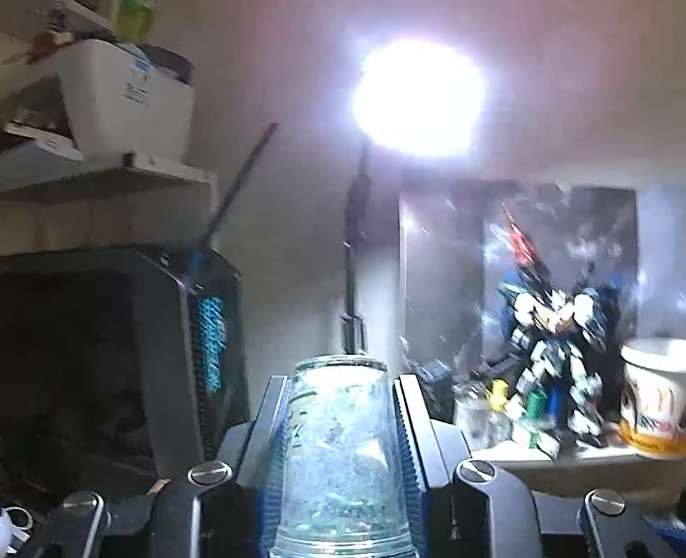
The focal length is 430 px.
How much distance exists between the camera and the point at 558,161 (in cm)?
64.3

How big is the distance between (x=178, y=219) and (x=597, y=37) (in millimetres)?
832

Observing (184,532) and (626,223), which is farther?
(626,223)

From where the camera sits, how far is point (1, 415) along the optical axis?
0.601 m

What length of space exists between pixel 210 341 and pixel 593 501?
0.542m

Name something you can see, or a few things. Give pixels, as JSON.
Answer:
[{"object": "clear glittery plastic keychain charm", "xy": [344, 470]}]

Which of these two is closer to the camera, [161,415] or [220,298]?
[161,415]

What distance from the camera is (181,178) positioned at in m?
0.612

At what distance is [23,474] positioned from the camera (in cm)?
61.3

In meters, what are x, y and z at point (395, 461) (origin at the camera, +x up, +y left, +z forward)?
(-0.041, -0.012, 0.092)

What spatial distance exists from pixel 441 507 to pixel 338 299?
0.635 meters

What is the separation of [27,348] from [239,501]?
69.2 cm

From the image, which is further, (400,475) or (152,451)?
(152,451)

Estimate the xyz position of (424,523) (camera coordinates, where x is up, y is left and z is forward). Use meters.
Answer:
(-0.046, -0.015, 0.072)

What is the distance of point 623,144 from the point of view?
0.615m

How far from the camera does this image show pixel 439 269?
2.059 feet

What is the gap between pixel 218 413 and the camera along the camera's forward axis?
56.8cm

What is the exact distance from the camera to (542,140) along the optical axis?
64.5 centimetres
